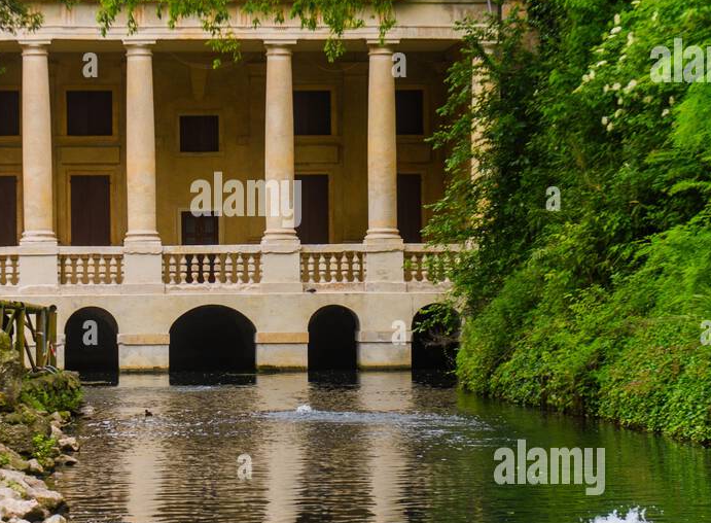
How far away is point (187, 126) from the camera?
4926 cm

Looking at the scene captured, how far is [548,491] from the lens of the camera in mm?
14855

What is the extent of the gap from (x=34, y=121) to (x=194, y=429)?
2165 cm

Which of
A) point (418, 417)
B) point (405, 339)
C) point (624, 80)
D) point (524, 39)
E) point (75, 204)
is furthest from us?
point (75, 204)

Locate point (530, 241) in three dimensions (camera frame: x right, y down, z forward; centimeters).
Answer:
(341, -39, 2848)

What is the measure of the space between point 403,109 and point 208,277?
40.8ft

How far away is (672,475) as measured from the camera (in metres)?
15.8

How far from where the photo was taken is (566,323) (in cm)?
2474

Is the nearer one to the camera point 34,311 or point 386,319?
point 34,311

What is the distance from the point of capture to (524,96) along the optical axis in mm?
28745

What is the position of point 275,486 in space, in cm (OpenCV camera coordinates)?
(-85, 238, 1521)

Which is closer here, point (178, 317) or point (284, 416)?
point (284, 416)

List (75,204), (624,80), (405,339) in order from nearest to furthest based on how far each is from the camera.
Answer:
(624,80) < (405,339) < (75,204)

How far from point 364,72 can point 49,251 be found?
15.0 meters

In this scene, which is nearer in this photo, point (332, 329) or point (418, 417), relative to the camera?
point (418, 417)

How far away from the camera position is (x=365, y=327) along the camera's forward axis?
4129 cm

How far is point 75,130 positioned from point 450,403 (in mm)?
25704

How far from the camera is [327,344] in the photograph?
46.6 m

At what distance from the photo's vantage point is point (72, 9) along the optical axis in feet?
134

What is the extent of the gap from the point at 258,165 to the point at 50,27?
10.5 m

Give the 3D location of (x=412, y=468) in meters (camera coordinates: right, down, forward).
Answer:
(0.65, 2.41, 16.84)

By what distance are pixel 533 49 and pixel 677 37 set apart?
15.3 meters

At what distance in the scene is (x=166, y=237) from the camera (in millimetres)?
49204
